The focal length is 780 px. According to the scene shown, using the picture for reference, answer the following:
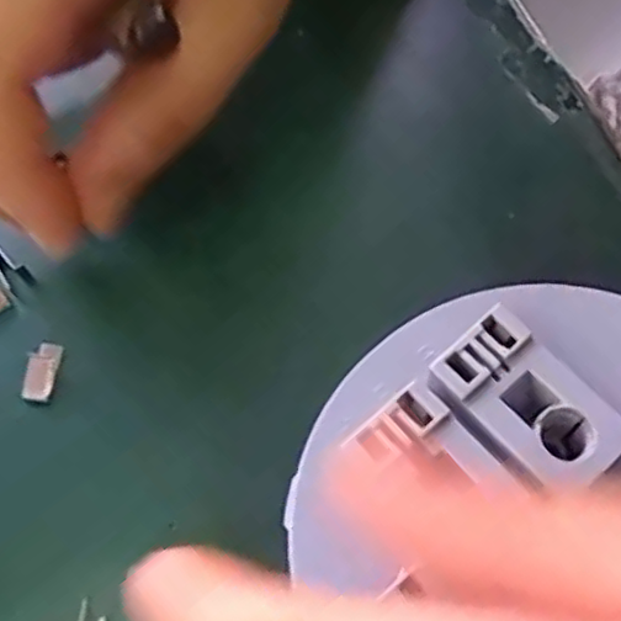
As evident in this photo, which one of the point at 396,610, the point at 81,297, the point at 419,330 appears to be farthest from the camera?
the point at 81,297

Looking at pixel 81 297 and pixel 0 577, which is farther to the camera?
pixel 81 297

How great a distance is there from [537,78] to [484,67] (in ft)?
0.049

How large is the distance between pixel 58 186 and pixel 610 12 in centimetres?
136.3

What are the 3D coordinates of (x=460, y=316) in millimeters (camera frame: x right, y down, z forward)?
(33, 1, 169)

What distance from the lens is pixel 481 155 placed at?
8.01 inches

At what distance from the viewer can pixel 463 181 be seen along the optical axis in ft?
0.659

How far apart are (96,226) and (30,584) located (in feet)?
0.252

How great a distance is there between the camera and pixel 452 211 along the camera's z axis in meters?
0.197

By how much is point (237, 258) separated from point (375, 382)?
2.14 inches

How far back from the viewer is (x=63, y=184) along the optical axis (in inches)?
6.54

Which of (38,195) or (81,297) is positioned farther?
(81,297)

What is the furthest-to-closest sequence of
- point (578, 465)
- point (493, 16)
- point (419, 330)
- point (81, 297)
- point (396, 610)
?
point (493, 16), point (81, 297), point (419, 330), point (578, 465), point (396, 610)

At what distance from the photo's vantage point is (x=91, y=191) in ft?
0.567

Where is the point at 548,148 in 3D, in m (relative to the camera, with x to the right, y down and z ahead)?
(0.063, -0.043, 0.203)

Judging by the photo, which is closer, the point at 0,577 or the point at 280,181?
the point at 0,577

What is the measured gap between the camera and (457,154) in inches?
8.04

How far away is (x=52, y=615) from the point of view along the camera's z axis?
16.0 cm

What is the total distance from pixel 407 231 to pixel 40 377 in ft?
0.308

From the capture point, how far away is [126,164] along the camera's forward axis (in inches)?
6.86

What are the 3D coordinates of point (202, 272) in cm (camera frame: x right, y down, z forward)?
(-2.7, -0.9, 19.6)

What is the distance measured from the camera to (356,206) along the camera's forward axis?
20.0 centimetres
